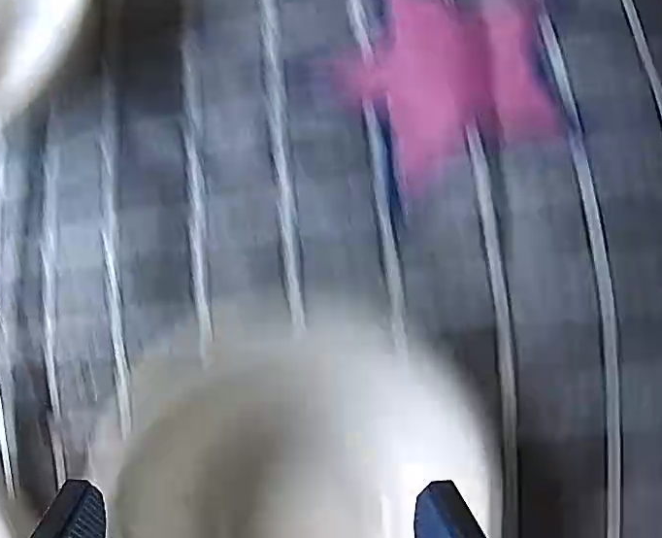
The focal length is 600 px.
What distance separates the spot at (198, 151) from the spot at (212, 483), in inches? Somewhere around 5.5 in.
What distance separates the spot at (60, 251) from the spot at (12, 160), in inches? Somewhere around 2.5 in.
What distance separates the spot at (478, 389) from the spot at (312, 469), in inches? Somewhere around 2.8 in.
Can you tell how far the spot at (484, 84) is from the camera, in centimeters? Estimated at 22.8 cm.
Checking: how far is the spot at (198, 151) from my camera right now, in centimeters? Approximately 25.1 cm.
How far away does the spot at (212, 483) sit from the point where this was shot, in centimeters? The camera is 22.8 cm from the spot at (212, 483).
